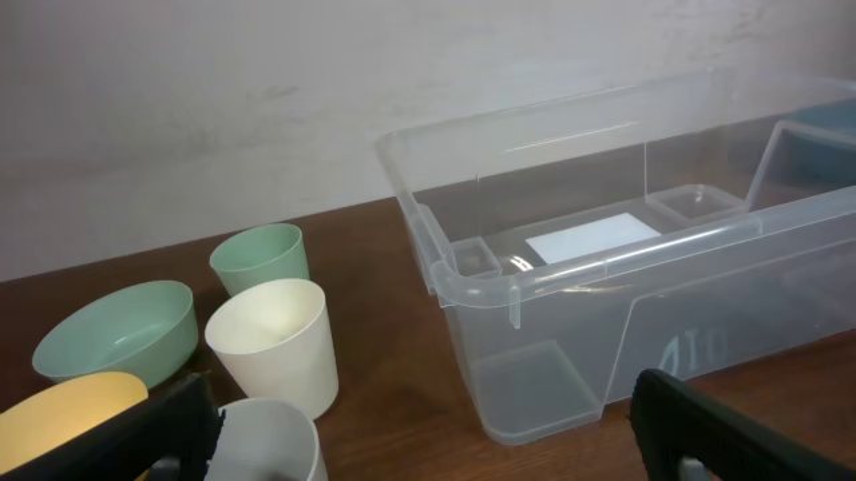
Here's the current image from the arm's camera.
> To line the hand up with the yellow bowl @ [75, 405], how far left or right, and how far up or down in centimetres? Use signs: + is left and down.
(24.9, 16.5)
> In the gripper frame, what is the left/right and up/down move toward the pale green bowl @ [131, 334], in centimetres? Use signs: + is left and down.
(28.7, 19.2)
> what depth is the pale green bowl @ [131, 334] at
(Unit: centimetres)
41.6
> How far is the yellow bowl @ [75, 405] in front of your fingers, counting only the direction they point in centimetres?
15.0
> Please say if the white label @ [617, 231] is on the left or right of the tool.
right
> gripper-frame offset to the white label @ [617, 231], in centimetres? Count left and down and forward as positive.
(-19.7, 11.9, 34.3)
